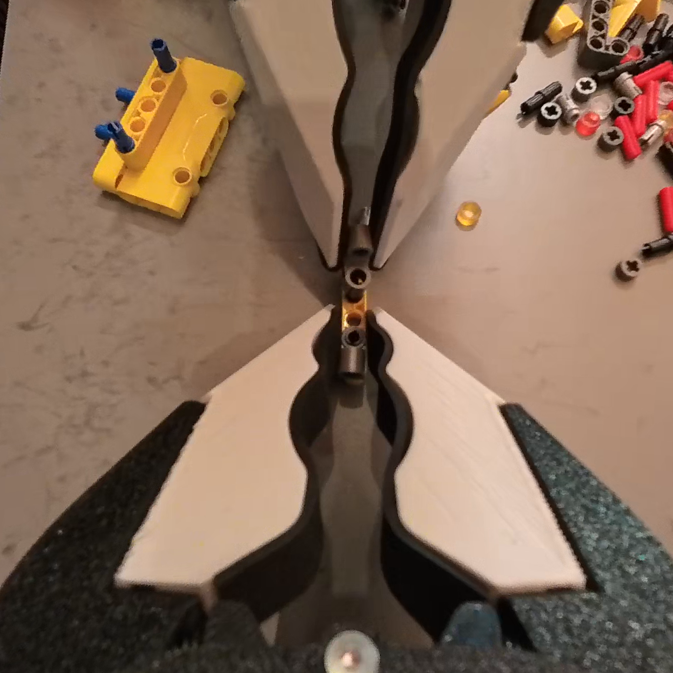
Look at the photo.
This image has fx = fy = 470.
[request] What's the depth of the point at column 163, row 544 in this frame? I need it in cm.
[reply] ~7 cm.
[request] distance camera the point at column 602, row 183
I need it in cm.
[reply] ~17 cm.
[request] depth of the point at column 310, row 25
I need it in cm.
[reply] ~10 cm.
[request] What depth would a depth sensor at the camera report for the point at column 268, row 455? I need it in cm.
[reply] ~8 cm.
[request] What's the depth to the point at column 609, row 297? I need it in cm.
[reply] ~16 cm.
